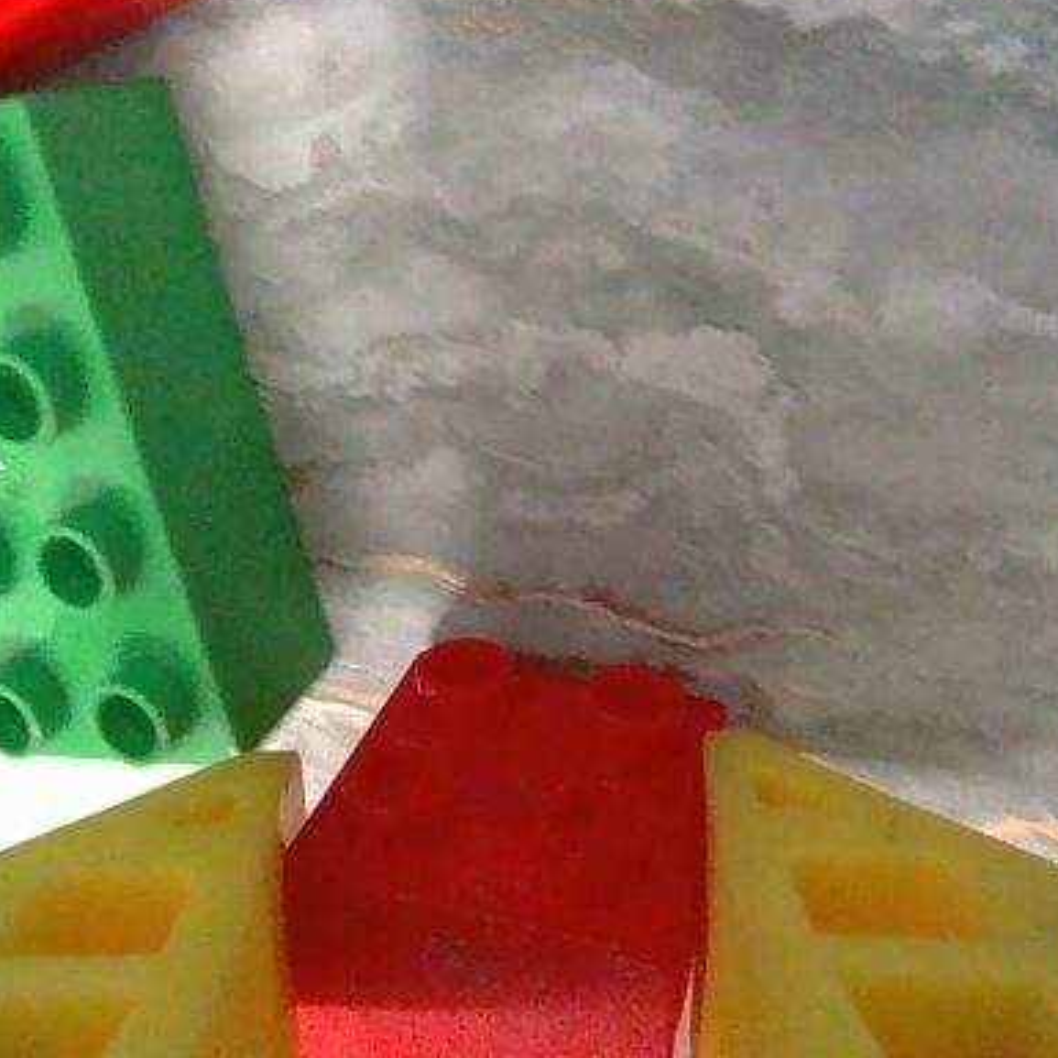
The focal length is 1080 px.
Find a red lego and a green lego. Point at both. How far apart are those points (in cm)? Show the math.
Red lego: at (496, 867), depth ~ 8.1 cm
Green lego: at (9, 259), depth ~ 9.1 cm
Offset across the image ~ 6.3 cm
Depth offset = 9.1 - 8.1 = 1.0 cm
Distance = sqrt(offset across the image**2 + depth offset**2) = sqrt(6.3**2 + 1.0**2) = 6.4 cm
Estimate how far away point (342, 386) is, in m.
0.106
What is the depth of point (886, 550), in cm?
9.1
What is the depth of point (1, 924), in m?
0.064
